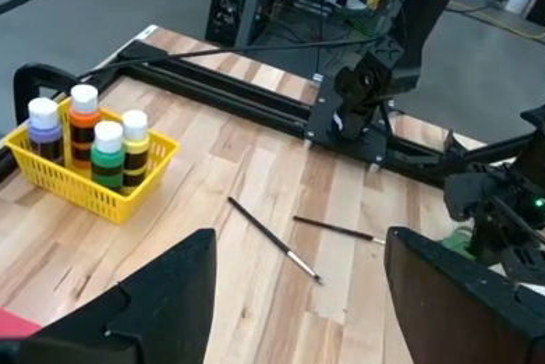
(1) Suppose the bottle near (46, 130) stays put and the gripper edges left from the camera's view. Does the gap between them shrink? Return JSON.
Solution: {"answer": "yes"}
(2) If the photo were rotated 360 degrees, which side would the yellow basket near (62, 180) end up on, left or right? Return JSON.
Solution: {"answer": "left"}
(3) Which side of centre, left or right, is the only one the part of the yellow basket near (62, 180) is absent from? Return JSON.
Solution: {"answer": "right"}
